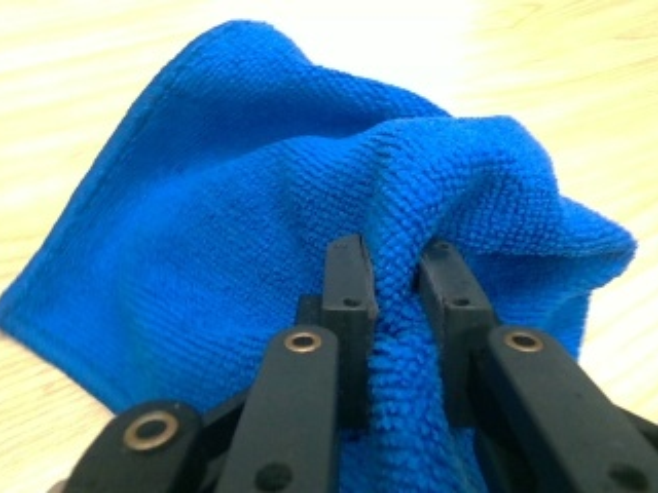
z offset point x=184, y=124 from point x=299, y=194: 1.1 in
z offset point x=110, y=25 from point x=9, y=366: 4.4 in
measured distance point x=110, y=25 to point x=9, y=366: 7.7 in
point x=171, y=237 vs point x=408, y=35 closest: Point x=171, y=237
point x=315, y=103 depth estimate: 5.4 in
